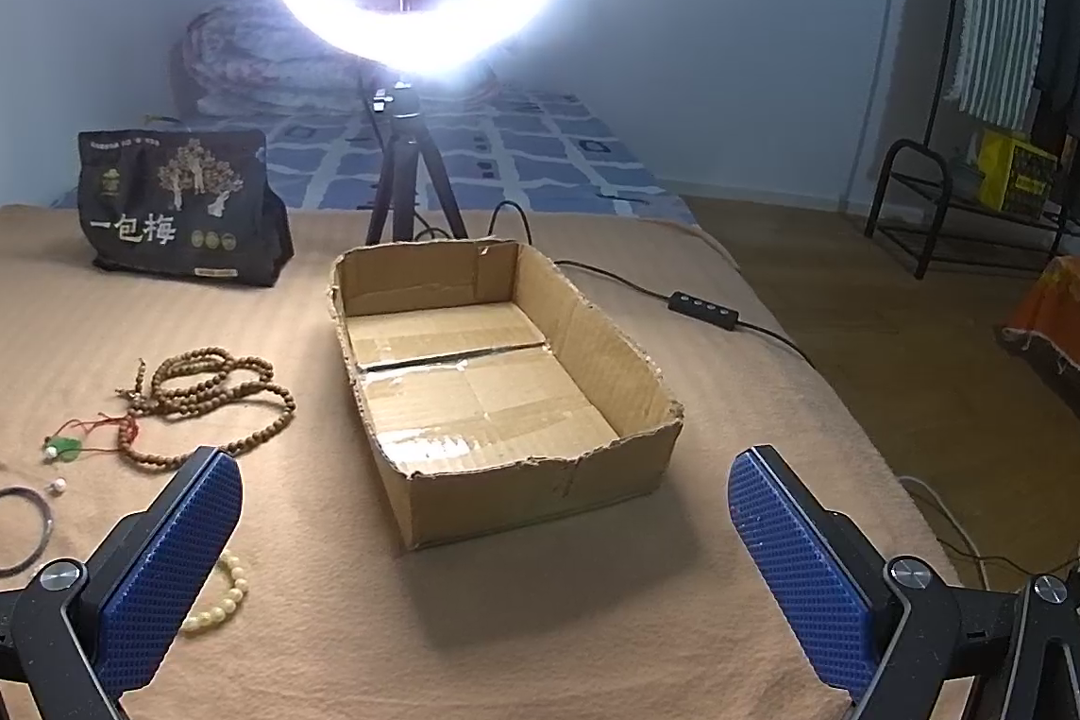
[request] Range to the cardboard box at (509,405)? Use inches. Format: JSON
[reply] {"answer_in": 15.8}
[request] Is the tan blanket at (588,695) farther from the camera than the dark snack bag at (163,201), or is it the other way around? Format: JSON
[reply] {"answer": "dark snack bag"}
[request] So how far away from us is the clothes rack at (929,244) in this picture? Use inches. Format: JSON
[reply] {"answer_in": 55.6}
[request] Does the cardboard box at (509,405) have a width larger than 10 in? Format: JSON
[reply] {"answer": false}
